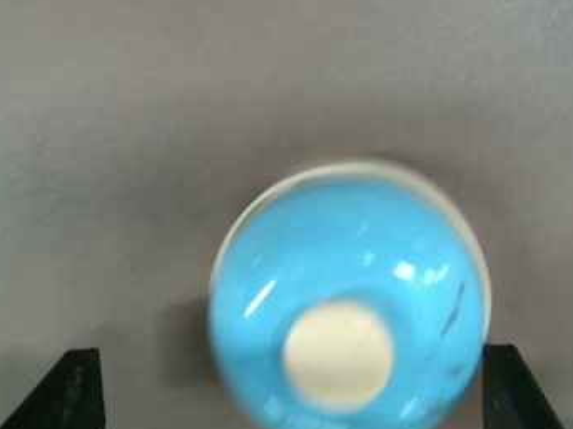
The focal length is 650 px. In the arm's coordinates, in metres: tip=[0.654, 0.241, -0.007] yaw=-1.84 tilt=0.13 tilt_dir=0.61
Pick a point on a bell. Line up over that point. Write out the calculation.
Bell: pixel (348, 334)
Where the gripper would land: (292, 358)
Error right in the image ~ 0.017 m
Error up in the image ~ 0.019 m
Image right, in the arm's axes = (cos(yaw), sin(yaw)) = (cos(-1.84), sin(-1.84)) = (-0.266, -0.964)
Image up, in the arm's axes = (-sin(yaw), cos(yaw)) = (0.964, -0.266)
Move = error right * image right + error up * image up = 0.017 * (-0.266, -0.964) + 0.019 * (0.964, -0.266) = (0.014, -0.021) m
New position = tip + move = (0.654, 0.241) + (0.014, -0.021) = (0.668, 0.220) m
Length of the move = sqrt(0.014**2 + (-0.021)**2) = 0.025 m
Already lined up (within 0.02 m)? 0.025 >= 0.02, so no
